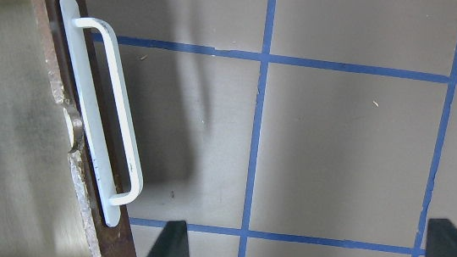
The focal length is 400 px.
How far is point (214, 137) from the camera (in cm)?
51.3
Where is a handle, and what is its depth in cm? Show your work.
Position in the image: (74, 23)
Opposite edges: (87, 18), (124, 203)
Span in pixels = √((124 − 87)² + (203 − 18)²) = 189 px
True span ≈ 17.1 cm
Depth = focal length × true span ÷ span in pixels = 400 × 17.1 ÷ 189 = 36.2 cm
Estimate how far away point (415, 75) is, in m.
0.498
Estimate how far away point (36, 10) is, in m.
0.315
